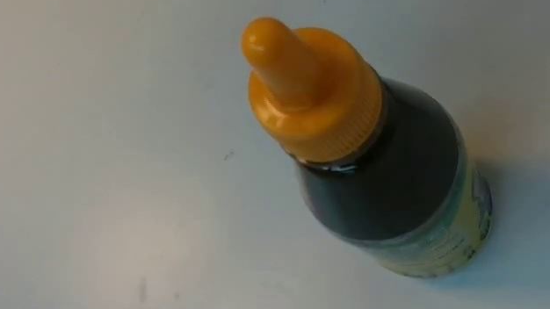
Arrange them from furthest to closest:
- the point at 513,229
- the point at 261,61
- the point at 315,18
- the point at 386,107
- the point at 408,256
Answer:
the point at 315,18
the point at 513,229
the point at 408,256
the point at 386,107
the point at 261,61

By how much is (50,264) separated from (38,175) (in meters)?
0.054

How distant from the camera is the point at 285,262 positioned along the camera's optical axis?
382mm

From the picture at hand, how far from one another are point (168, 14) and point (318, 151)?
10.54 inches

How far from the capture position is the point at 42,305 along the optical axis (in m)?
0.434

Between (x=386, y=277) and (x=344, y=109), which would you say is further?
(x=386, y=277)

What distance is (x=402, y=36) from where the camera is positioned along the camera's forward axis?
1.295 feet

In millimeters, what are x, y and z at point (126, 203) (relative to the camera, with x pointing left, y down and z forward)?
(77, 26, 432)

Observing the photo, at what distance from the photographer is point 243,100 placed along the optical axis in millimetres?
422

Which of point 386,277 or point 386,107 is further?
point 386,277

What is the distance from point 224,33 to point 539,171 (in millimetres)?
188

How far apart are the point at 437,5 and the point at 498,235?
12.2 centimetres

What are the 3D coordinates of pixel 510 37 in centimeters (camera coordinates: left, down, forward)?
(-11.2, -5.6, 37.1)

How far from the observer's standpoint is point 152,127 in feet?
1.449

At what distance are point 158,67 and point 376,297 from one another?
0.183 meters

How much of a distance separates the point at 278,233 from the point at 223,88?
3.52 inches

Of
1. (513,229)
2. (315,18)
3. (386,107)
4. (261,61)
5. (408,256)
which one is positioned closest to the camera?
(261,61)

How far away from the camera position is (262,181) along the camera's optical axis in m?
0.402

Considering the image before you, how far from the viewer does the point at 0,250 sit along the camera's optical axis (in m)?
0.457

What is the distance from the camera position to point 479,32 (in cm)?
37.8

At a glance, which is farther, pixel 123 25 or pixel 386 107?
pixel 123 25

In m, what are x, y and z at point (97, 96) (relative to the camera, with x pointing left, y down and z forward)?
(0.098, -0.032, 0.464)

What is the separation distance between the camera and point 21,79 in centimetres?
49.2
